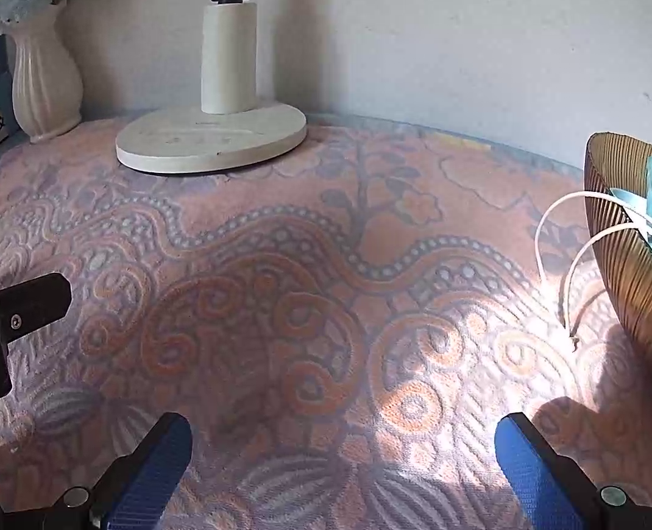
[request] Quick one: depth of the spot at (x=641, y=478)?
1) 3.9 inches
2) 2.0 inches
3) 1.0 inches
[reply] 1
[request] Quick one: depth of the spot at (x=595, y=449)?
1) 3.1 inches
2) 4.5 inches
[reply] 2
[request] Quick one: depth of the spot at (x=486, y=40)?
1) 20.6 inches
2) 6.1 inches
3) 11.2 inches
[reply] 3
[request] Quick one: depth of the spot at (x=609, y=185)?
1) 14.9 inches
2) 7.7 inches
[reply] 2
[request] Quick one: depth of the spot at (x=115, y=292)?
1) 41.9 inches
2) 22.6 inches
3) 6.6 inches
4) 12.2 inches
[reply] 3
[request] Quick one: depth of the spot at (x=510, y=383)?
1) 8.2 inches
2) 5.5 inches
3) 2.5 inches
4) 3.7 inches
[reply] 2
